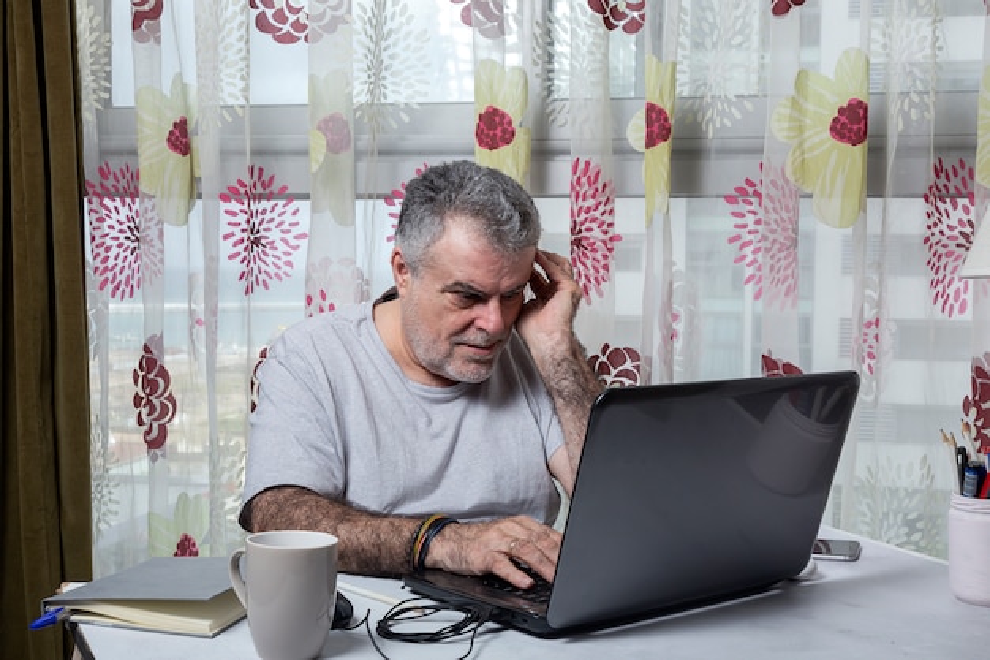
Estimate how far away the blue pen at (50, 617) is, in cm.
111.3
